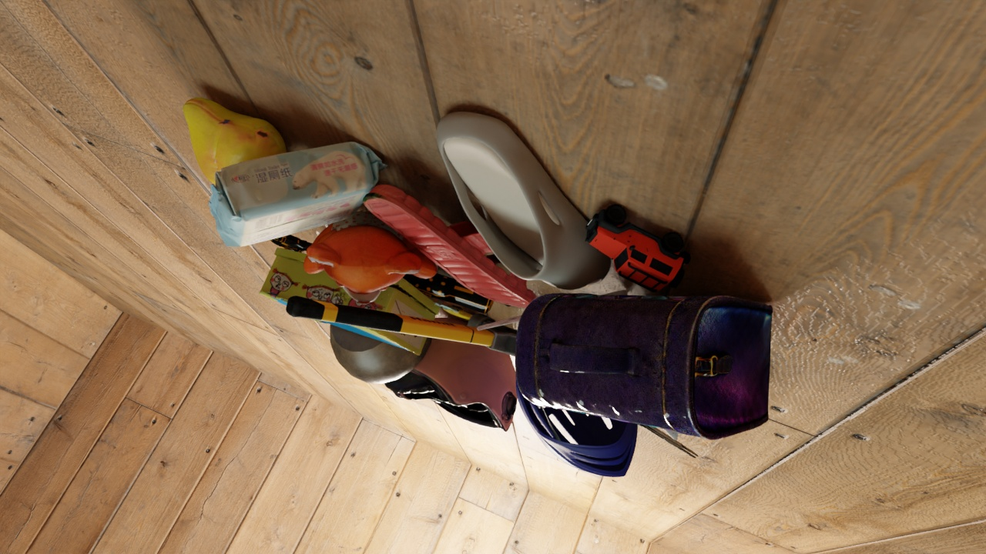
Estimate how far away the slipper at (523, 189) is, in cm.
69.2
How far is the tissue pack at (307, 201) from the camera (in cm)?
77.0
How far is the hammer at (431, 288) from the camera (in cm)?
97.4
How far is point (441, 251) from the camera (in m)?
0.769
